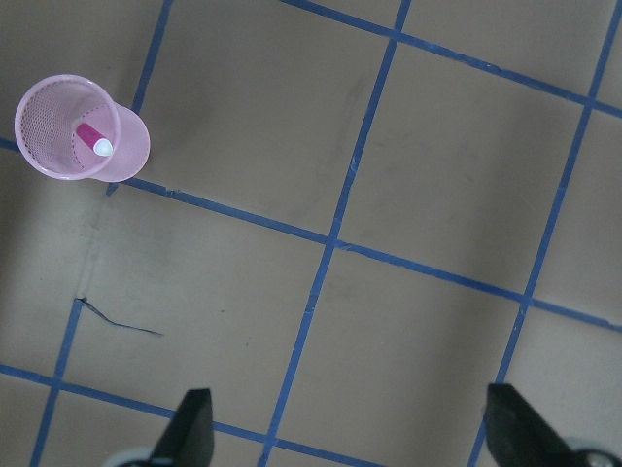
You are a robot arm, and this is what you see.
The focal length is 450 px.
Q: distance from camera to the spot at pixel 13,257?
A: approximately 490 millimeters
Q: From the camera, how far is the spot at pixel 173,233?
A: approximately 499 millimeters
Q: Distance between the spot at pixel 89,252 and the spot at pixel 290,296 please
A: approximately 225 millimeters
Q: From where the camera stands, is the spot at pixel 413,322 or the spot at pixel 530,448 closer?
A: the spot at pixel 530,448
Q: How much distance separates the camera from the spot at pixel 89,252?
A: approximately 495 millimeters
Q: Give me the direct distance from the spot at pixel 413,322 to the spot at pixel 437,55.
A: approximately 302 millimeters
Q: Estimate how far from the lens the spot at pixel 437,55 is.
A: approximately 504 millimeters
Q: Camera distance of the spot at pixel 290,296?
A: approximately 511 millimeters
